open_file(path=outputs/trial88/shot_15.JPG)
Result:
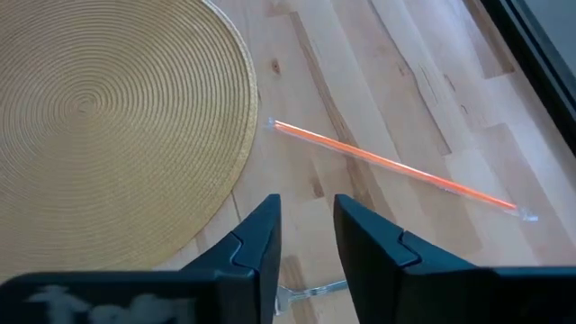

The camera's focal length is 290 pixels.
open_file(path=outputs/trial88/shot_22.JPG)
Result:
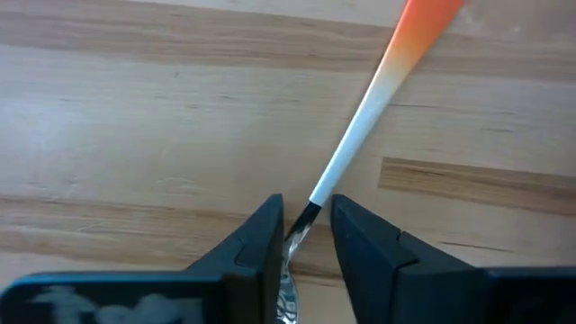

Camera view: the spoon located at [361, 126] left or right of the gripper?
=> right
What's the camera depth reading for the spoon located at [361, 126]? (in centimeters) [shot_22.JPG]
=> 10.0 cm
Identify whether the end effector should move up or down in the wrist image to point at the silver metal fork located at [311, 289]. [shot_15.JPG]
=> down
